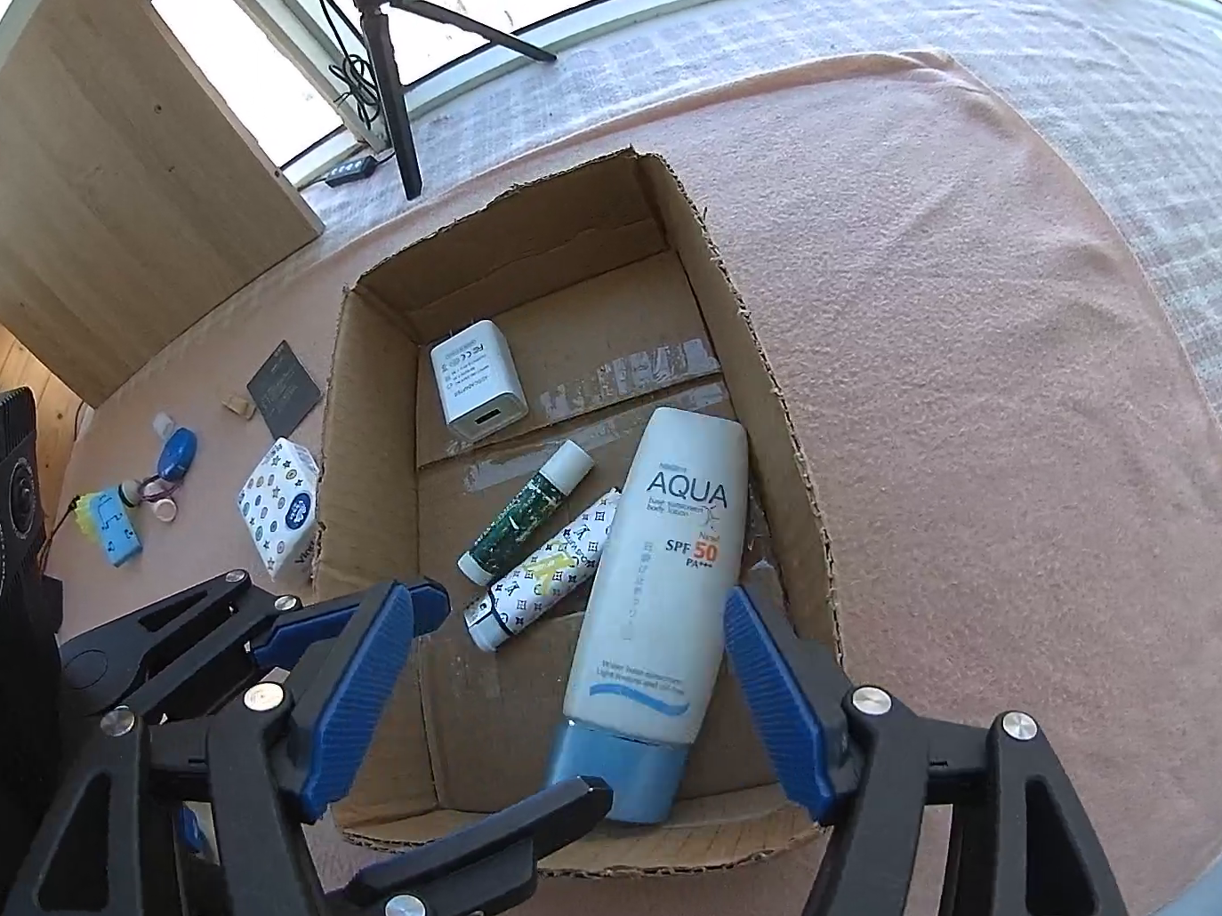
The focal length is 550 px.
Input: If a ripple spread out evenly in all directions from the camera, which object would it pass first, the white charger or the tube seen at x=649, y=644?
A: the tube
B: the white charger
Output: A: the tube
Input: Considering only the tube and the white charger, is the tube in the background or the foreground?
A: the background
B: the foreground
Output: B: the foreground
